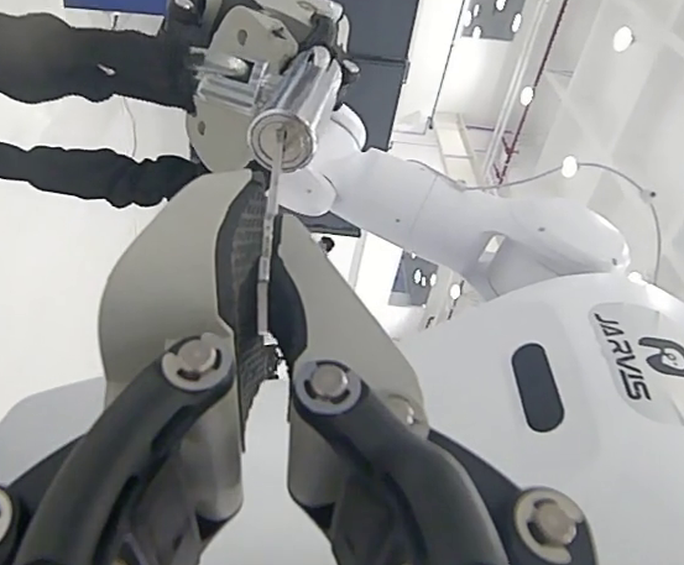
Can you tell me which is farther away, the spot at <280, 277> or the spot at <552, 14>?
a) the spot at <280, 277> b) the spot at <552, 14>
Answer:
b)
What's the distance from my viewpoint to the spot at <457, 136>?
a) 11618 millimeters b) 7229 millimeters c) 18671 millimeters
Answer:
b)
Checking: how far is the spot at <457, 136> from the spot at <280, 277>?
a) 10842 millimeters b) 7465 millimeters
Answer:
b)
Camera-to-spot at <361, 220> range?
a) 651 millimeters b) 372 millimeters c) 212 millimeters
Answer:
a)
I need to know: is the spot at <611, 420> over 890 millimeters from the camera?
a) No b) Yes
Answer:
a)
Do you think the spot at <36, 424> or the spot at <135, 533> is closer to the camera?
a) the spot at <135, 533> b) the spot at <36, 424>
Answer:
a)
